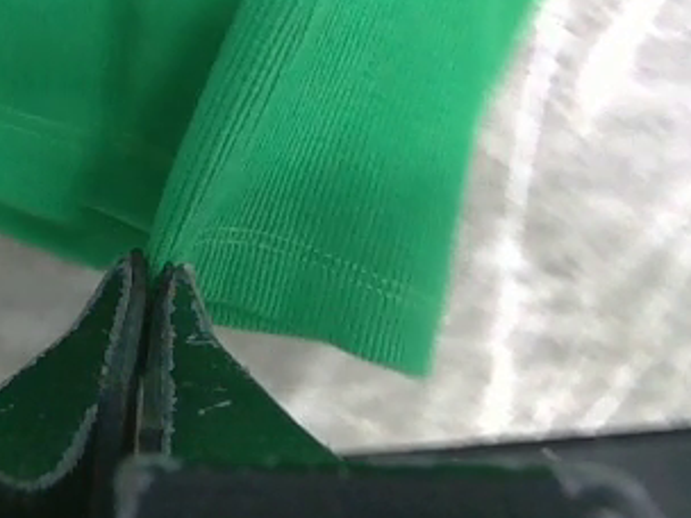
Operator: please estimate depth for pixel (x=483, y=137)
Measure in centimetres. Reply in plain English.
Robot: Pixel (x=483, y=137) lies at roughly 23.0 centimetres from the camera.
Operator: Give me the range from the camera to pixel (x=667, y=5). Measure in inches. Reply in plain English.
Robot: The camera is separated from pixel (x=667, y=5) by 9.8 inches.
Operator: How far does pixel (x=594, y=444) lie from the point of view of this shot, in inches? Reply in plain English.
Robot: The estimated depth of pixel (x=594, y=444) from the camera is 11.9 inches.
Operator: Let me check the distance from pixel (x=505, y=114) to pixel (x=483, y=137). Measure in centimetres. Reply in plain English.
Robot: Between pixel (x=505, y=114) and pixel (x=483, y=137), the distance is 0.8 centimetres.
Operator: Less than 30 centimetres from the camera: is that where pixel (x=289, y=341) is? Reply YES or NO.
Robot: YES
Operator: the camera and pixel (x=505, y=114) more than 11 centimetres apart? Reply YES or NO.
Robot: YES
